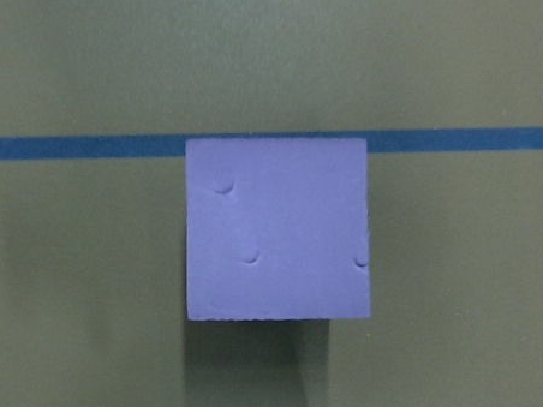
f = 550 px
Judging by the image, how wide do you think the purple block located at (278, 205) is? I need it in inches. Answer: 2.4 inches
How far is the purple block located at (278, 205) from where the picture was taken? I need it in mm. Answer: 186 millimetres
